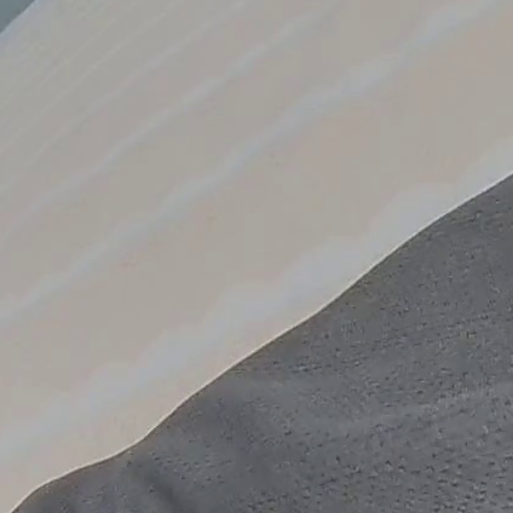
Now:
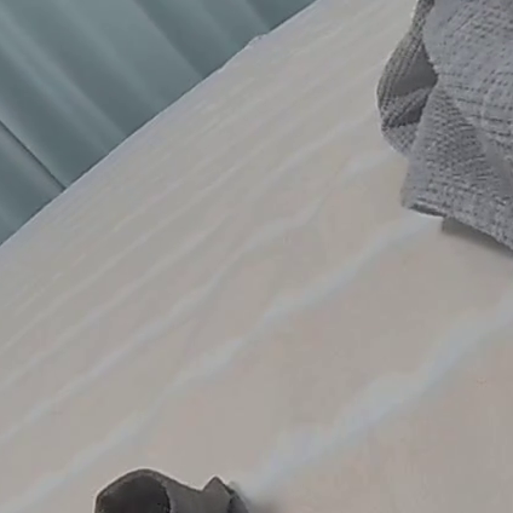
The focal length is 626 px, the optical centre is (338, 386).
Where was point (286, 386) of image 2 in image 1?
out of view
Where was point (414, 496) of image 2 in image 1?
out of view
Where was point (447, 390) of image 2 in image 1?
out of view
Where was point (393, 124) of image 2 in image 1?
out of view
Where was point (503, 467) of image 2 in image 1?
out of view
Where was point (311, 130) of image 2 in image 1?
out of view
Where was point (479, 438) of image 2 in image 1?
out of view
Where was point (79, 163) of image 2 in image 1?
out of view
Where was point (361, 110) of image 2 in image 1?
out of view
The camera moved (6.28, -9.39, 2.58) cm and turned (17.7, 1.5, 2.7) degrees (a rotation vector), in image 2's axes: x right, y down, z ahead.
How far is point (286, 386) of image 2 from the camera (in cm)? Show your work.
In image 1: out of view, so can't triangulate
Estimated depth ≈ 21.0 cm
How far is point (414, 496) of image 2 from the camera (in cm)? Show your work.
In image 1: out of view, so can't triangulate
Estimated depth ≈ 14.8 cm
